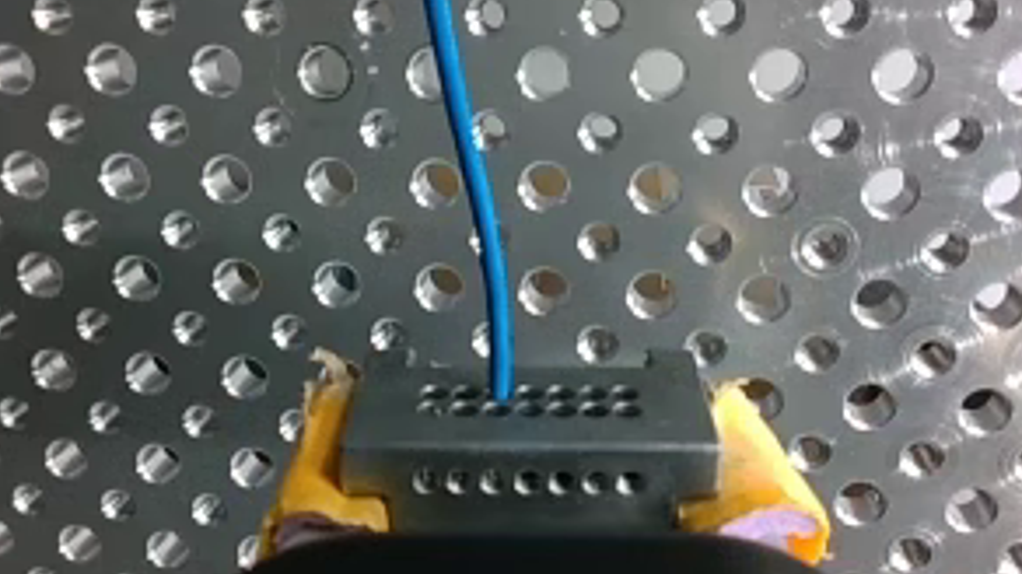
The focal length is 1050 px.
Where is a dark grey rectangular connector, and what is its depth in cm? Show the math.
Pixel: (582, 456)
Edge pixels: (344, 441), (715, 441)
Span in pixels = 715 - 344 = 371 px
Real span ≈ 4.4 cm
Distance from the camera = focal length * real span / span in pixels = 1050 * 4.4 / 371 = 12.5 cm
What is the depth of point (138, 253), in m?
0.206
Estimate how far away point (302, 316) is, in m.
0.205
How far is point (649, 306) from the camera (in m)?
0.197
